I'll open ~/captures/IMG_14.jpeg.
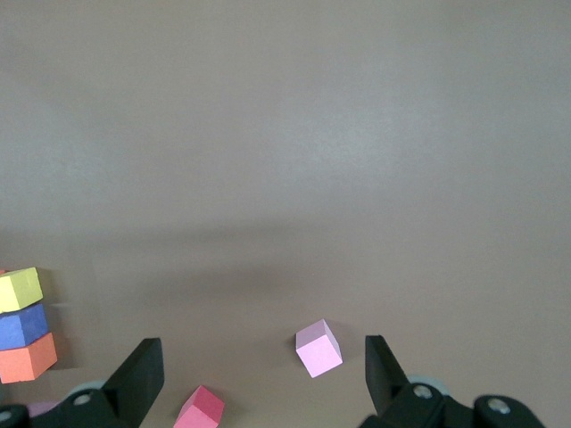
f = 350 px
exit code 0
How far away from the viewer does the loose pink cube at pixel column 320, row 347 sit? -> Roughly 585 mm from the viewpoint.
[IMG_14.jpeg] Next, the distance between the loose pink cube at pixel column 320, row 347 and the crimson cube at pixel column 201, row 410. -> approx 242 mm
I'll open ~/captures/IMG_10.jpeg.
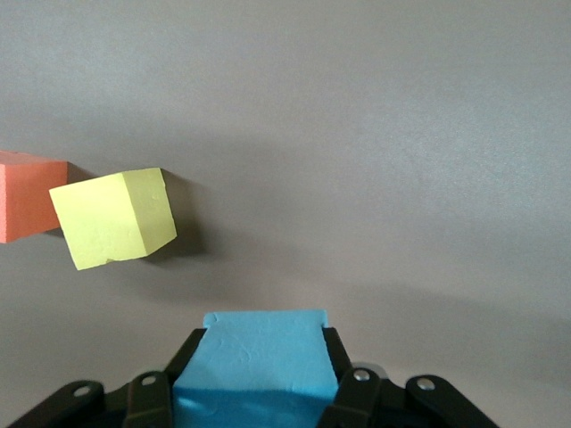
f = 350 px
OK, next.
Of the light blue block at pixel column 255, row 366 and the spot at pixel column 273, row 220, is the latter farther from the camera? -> Yes
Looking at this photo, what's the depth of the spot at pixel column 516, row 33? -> Estimated at 250 mm.
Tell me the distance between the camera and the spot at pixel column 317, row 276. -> Depth: 300 mm.
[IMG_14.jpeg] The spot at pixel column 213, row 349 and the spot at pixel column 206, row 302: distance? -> They're about 92 mm apart.
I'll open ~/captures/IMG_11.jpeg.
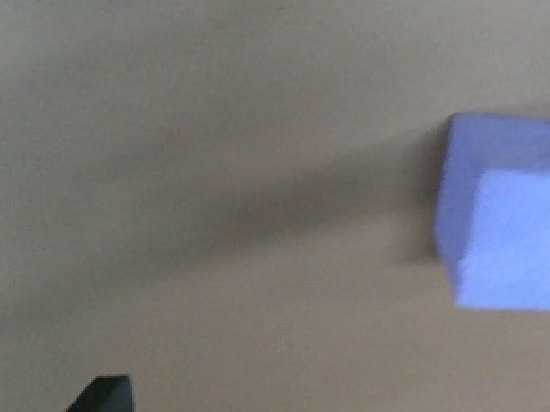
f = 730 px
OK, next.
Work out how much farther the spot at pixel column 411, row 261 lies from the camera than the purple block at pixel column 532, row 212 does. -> 74 mm behind.
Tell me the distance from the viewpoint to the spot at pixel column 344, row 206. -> The depth is 324 mm.
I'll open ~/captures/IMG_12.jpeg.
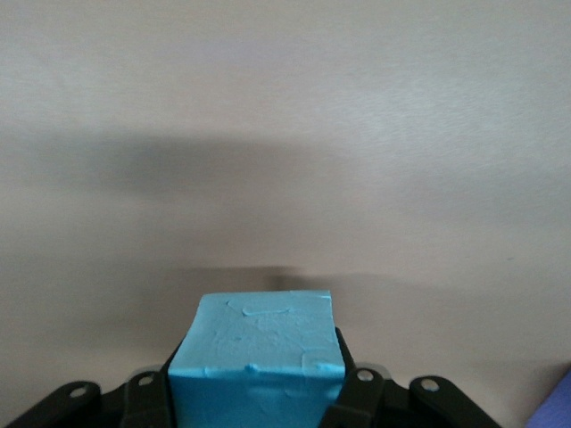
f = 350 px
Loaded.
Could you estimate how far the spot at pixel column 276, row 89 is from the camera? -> About 185 mm.
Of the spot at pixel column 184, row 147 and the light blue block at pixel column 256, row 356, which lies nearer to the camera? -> the light blue block at pixel column 256, row 356
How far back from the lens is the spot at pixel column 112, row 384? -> I'd say 227 mm.
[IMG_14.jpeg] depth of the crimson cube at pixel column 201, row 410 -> Depth: 607 mm.
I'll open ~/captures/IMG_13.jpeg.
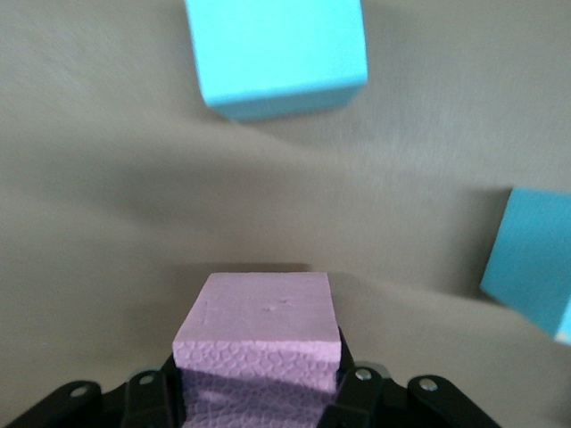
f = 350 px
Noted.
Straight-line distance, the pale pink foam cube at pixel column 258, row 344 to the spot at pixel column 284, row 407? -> ~28 mm
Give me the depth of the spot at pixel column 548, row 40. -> Maybe 169 mm.
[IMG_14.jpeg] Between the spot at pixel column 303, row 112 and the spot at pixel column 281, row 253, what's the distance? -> My estimate is 254 mm.
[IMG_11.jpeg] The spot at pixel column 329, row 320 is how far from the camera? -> 351 mm or so.
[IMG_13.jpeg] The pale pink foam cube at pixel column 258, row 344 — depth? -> Around 120 mm.
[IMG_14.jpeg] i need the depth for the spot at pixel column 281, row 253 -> It's about 629 mm away.
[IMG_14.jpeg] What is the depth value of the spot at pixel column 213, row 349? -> Estimated at 653 mm.
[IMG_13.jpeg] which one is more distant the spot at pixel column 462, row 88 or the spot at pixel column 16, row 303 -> the spot at pixel column 16, row 303
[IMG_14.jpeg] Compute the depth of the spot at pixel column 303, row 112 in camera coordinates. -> It's about 600 mm away.
